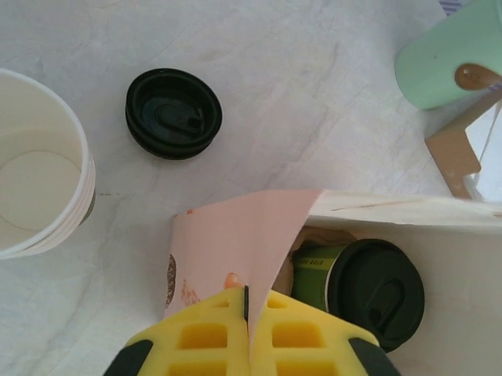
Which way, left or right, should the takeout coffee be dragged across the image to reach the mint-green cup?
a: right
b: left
a
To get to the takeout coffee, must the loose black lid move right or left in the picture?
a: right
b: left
a
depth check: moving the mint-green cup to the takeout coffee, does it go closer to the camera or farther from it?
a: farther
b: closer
b
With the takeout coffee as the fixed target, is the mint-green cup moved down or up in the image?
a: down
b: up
a
